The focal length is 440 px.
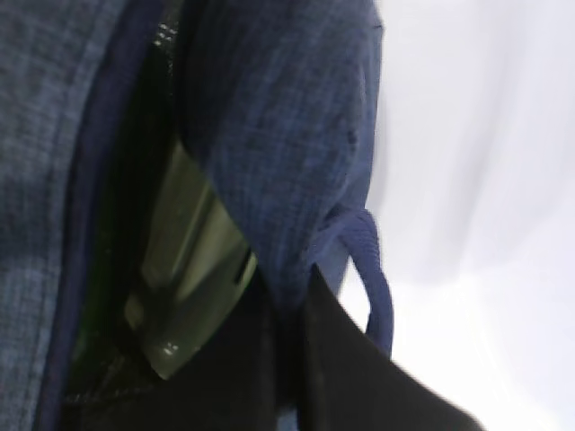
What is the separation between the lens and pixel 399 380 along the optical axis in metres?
0.07

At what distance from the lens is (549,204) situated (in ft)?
0.87

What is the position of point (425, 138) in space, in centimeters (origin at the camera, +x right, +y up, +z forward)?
(8.1, 3.6, 26.5)

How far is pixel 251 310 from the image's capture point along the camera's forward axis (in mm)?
93

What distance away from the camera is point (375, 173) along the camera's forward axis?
271 millimetres

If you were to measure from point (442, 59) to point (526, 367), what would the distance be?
0.20 m

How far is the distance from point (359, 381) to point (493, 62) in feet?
0.78

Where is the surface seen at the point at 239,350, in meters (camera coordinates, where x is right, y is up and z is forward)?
(-0.009, -0.027, 0.078)

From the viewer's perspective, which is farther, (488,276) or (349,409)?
(488,276)

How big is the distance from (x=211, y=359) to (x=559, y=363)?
0.911 ft

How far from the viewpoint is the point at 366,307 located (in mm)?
280

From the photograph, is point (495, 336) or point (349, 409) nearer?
point (349, 409)

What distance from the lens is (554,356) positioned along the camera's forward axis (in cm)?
27.4

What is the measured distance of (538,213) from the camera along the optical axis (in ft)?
0.87

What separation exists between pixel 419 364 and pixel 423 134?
145mm

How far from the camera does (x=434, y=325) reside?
11.08 inches

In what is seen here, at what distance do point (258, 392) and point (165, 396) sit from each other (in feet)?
0.04

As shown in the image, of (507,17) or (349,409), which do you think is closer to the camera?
(349,409)

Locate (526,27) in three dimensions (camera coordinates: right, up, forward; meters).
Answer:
(0.134, 0.097, 0.250)

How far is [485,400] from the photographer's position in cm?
28.2

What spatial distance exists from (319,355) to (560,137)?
24.3 centimetres
